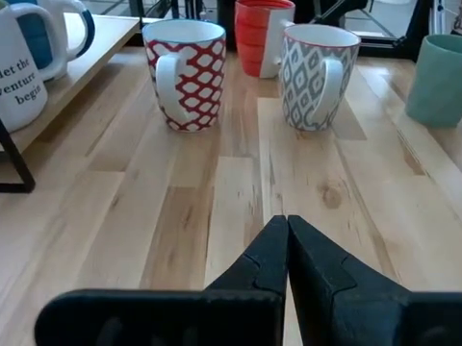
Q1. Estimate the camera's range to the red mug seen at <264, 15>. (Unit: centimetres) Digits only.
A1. 42.5

